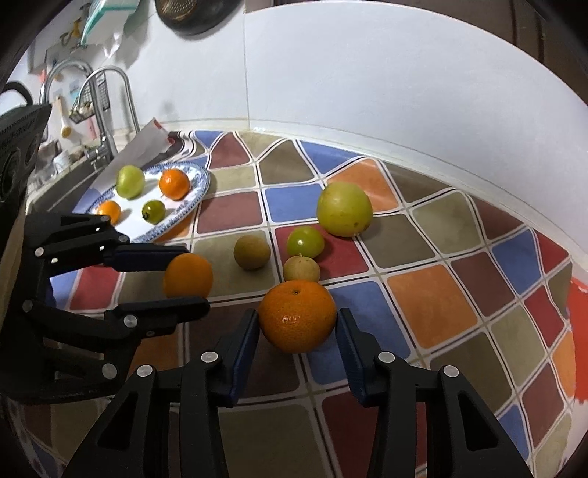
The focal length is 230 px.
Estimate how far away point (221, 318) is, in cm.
14.9
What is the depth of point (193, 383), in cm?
6.1
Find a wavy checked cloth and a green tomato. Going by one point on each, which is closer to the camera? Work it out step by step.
Wavy checked cloth: pixel (434, 309), depth ≈ 15.1 cm
Green tomato: pixel (305, 241), depth ≈ 17.1 cm
Compare the depths: 15.1 < 17.1
Answer: wavy checked cloth
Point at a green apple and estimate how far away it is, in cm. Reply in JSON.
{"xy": [344, 209], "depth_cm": 17.7}
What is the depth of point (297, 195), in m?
0.254
